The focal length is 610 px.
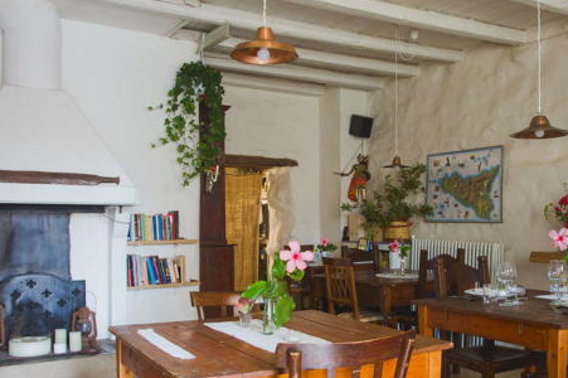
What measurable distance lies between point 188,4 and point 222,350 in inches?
136

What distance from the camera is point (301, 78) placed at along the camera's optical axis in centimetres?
723

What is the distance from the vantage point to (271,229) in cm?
809

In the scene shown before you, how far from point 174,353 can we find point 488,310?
1.61 metres

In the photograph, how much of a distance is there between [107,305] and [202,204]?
1.61 m

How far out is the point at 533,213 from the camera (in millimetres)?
5389

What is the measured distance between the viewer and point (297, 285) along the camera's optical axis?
6.90 m

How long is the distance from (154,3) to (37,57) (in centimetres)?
98

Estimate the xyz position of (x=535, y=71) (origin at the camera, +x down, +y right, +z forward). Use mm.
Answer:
(-1058, 2285, 5496)

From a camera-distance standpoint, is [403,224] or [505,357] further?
[403,224]

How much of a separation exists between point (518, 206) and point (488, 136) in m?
0.78

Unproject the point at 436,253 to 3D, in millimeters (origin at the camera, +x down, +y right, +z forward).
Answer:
(698, 1640, 6395)

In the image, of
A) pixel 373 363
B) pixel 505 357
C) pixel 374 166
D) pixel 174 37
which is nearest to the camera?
pixel 373 363

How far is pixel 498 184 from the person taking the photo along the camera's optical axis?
5.74 m

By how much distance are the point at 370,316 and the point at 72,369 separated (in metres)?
2.42

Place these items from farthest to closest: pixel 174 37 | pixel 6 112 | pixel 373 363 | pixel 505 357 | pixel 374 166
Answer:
pixel 374 166 > pixel 174 37 > pixel 6 112 > pixel 505 357 > pixel 373 363

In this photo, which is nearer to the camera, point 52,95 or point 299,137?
point 52,95

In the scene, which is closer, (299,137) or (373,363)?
(373,363)

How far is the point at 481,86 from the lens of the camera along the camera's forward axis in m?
6.05

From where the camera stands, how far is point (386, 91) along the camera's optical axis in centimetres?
750

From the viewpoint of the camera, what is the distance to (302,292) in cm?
667

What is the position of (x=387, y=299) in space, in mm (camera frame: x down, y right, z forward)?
(898, 843, 4842)

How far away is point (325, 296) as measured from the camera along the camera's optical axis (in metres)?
5.88
